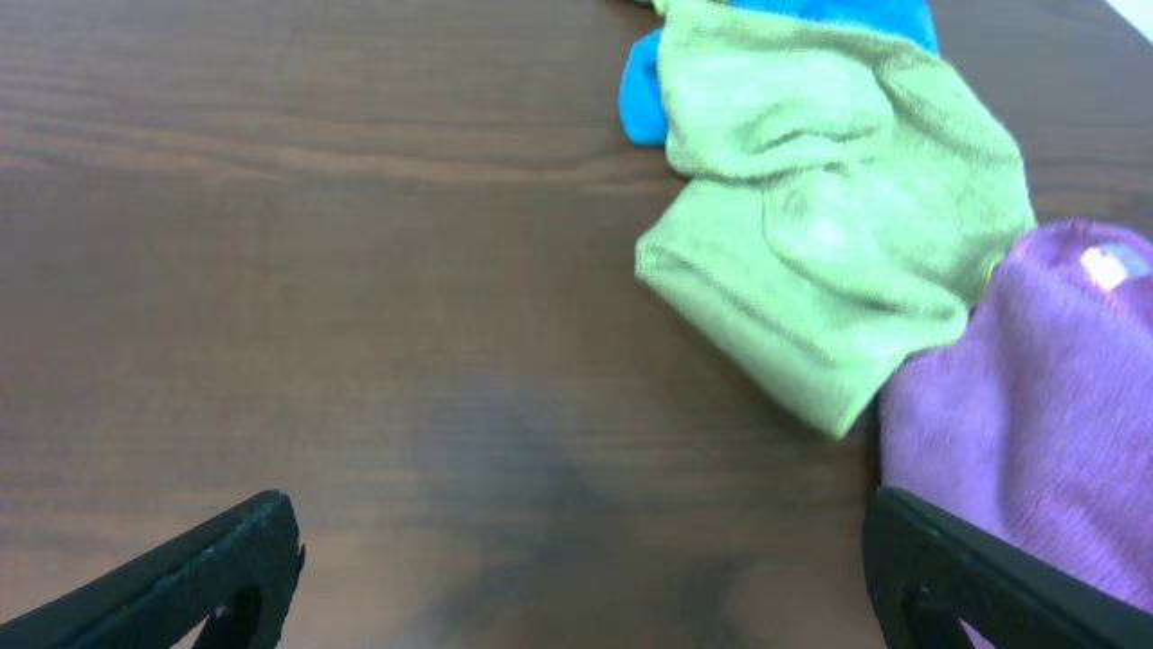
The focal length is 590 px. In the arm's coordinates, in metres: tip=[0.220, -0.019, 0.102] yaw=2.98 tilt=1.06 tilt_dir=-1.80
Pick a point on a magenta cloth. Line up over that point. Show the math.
Magenta cloth: at (1018, 406)
Going straight down, the gripper lands at: (533, 639)
Error right in the picture ≈ 0.152 m
Error up in the picture ≈ 0.062 m
Picture right, in the arm's axes = (cos(yaw), sin(yaw)) = (cos(2.98), sin(2.98)) = (-0.987, 0.161)
Picture up, in the arm's axes = (-sin(yaw), cos(yaw)) = (-0.161, -0.987)
Move = error right × picture right + error up × picture up = 0.152 × (-0.987, 0.161) + 0.062 × (-0.161, -0.987) = (-0.160, -0.037) m
New position = tip + move = (0.220, -0.019) + (-0.160, -0.037) = (0.060, -0.056) m
Distance to move = √((-0.160)² + (-0.037)²) = 0.164 m
Lined up before the move (within 0.02 m)? 0.164 ≥ 0.02, so no
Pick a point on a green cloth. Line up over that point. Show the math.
Green cloth: at (831, 240)
Going straight down, the gripper lands at: (533, 639)
Error right in the picture ≈ 0.132 m
Error up in the picture ≈ 0.166 m
Picture right, in the arm's axes = (cos(yaw), sin(yaw)) = (cos(2.98), sin(2.98)) = (-0.987, 0.161)
Picture up, in the arm's axes = (-sin(yaw), cos(yaw)) = (-0.161, -0.987)
Move = error right × picture right + error up × picture up = 0.132 × (-0.987, 0.161) + 0.166 × (-0.161, -0.987) = (-0.157, -0.143) m
New position = tip + move = (0.220, -0.019) + (-0.157, -0.143) = (0.063, -0.162) m
Distance to move = √((-0.157)² + (-0.143)²) = 0.212 m
Lined up before the move (within 0.02 m)? 0.212 ≥ 0.02, so no
